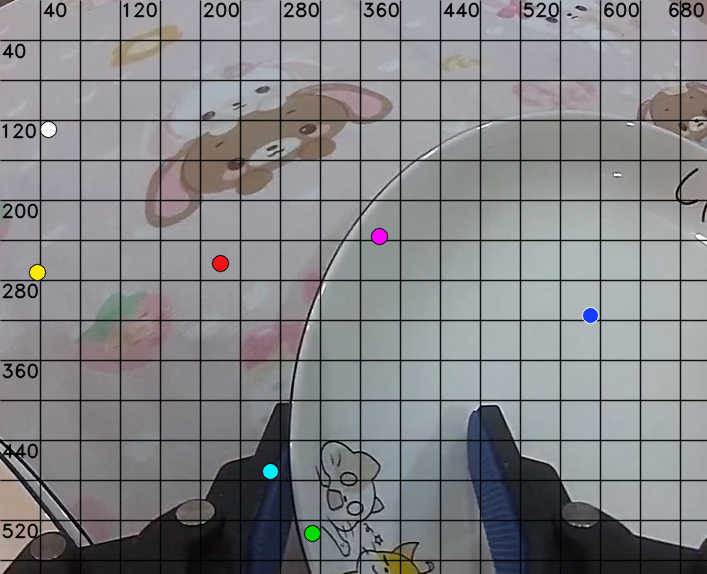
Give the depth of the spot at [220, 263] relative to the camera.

~6.1 in.

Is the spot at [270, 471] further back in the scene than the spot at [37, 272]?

No.

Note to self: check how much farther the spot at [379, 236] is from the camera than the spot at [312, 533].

~1.3 in.

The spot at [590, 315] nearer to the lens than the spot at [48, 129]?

Yes.

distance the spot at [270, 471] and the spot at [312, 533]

~0.6 in.

